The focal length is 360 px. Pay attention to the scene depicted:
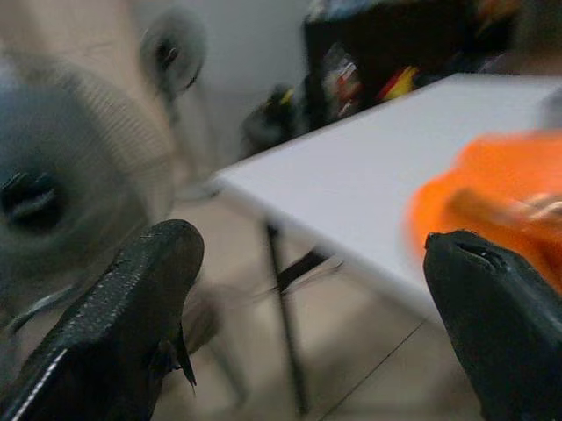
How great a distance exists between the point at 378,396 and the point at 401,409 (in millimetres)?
61

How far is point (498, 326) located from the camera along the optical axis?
0.222 ft

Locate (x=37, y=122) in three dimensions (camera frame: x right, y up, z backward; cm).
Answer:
(-43.8, 15.7, -63.4)

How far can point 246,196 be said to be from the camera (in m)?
0.536

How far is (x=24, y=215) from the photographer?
2.021ft

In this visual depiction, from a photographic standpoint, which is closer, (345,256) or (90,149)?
(345,256)

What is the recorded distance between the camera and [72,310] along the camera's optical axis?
6.0cm

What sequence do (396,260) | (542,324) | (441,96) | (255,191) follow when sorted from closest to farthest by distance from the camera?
1. (542,324)
2. (396,260)
3. (255,191)
4. (441,96)

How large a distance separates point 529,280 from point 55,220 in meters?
0.736

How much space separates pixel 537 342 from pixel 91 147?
751 millimetres

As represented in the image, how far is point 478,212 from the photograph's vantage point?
11.84 inches

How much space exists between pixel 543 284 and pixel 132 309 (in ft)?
0.245

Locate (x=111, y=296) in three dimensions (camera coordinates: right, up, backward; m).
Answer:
(-0.030, -0.015, -0.061)

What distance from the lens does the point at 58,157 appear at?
64.5 cm

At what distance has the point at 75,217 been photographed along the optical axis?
2.160 ft

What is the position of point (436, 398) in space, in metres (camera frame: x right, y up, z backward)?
(0.372, -0.458, -0.863)

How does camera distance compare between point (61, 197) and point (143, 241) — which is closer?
point (143, 241)

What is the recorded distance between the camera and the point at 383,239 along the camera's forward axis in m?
0.378

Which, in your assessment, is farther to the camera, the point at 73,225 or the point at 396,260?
the point at 73,225

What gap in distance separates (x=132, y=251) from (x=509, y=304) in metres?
0.075

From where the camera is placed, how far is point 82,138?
0.667 metres

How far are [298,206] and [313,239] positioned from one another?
8.3 centimetres

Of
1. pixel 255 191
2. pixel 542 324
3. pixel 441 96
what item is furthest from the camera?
pixel 441 96
